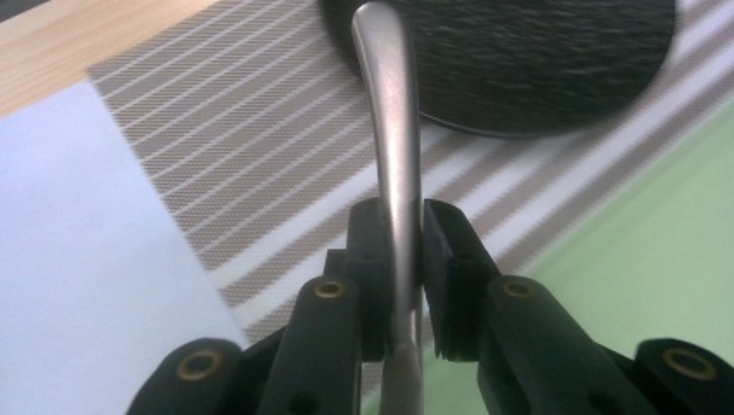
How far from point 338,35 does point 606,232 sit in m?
0.174

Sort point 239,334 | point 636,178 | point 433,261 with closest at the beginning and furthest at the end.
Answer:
point 433,261, point 239,334, point 636,178

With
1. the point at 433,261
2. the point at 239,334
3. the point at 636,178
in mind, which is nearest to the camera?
the point at 433,261

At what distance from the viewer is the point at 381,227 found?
3.65 inches

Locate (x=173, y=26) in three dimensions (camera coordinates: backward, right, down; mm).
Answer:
(-232, -120, -113)

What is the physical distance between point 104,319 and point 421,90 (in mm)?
192

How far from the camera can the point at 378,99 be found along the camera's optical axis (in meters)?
0.097

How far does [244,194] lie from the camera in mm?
197

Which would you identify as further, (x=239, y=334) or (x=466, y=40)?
(x=466, y=40)

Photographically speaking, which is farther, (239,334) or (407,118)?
(239,334)

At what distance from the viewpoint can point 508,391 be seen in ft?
0.211

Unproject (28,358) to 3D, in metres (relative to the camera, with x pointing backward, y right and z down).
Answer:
(-0.171, -0.155, 0.069)

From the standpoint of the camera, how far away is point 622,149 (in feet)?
0.680

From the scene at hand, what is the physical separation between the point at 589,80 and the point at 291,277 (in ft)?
0.629

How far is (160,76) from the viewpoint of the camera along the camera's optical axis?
22.1 centimetres

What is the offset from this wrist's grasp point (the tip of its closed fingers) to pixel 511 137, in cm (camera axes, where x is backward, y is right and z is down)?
(-7.1, 6.1, -4.2)

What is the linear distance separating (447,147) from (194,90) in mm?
149

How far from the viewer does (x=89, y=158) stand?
0.669ft

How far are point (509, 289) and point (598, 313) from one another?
138 millimetres

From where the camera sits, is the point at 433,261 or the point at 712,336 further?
the point at 712,336

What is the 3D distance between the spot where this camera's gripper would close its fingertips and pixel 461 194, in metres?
0.094

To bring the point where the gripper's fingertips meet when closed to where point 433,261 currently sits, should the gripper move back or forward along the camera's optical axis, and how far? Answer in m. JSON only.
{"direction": "back", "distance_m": 0.029}

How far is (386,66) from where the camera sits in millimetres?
97

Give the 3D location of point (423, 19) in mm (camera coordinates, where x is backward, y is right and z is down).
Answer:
(-221, 33, -111)

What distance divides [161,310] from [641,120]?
27.5cm

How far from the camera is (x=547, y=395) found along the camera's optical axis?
0.049m

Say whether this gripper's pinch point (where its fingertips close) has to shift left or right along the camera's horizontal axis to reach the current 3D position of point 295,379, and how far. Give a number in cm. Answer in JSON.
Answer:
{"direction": "left", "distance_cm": 1.9}
